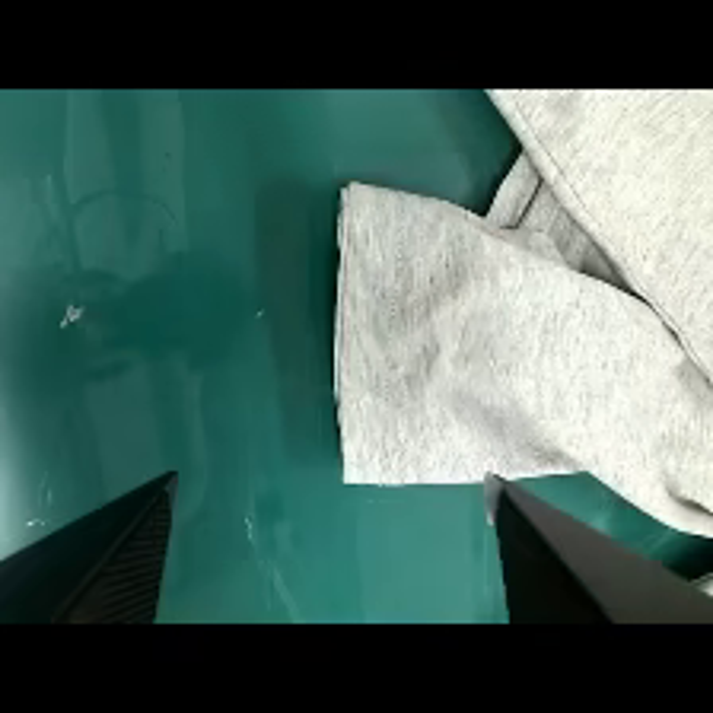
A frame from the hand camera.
Report the point-to-point distance between the surface at (475, 303) and the surface at (354, 600). Report lengths in cm. Tell me briefly. Answer: The surface at (475, 303) and the surface at (354, 600) are 11.1 cm apart.
What depth does the camera see the surface at (529, 179) at? Report lengths in cm. Tell me briefly. Answer: In this image, the depth of the surface at (529, 179) is roughly 23.4 cm.
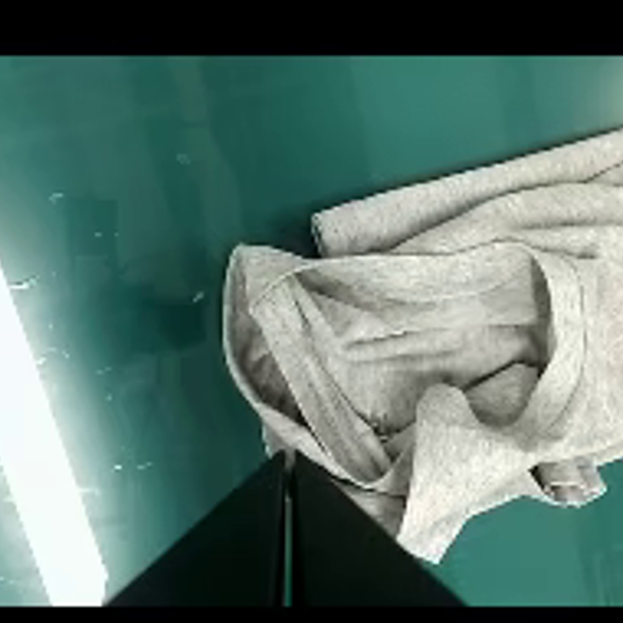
Report the point-to-point distance between the surface at (503, 500) and the surface at (283, 421). Report lengths in cm. Tell me briefly. Answer: The surface at (503, 500) and the surface at (283, 421) are 12.5 cm apart.
What depth does the camera see the surface at (500, 427) at? Report lengths in cm. Tell me briefly. Answer: In this image, the depth of the surface at (500, 427) is roughly 37.5 cm.
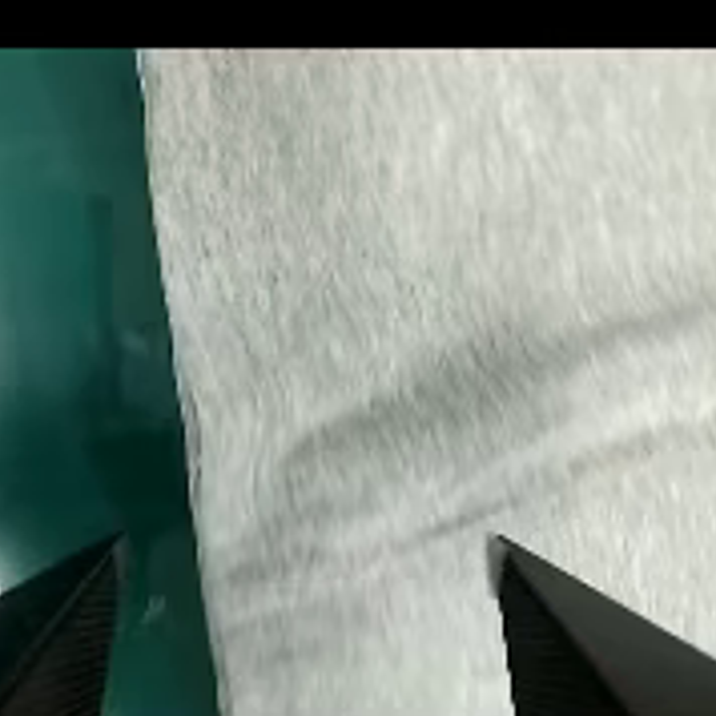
Report the point-to-point distance between the surface at (424, 537) and the surface at (488, 219). Report lengths in cm. Tell me briefly. Answer: The surface at (424, 537) and the surface at (488, 219) are 7.4 cm apart.
What depth does the camera see the surface at (323, 239) at? Report lengths in cm. Tell me briefly. Answer: In this image, the depth of the surface at (323, 239) is roughly 20.9 cm.
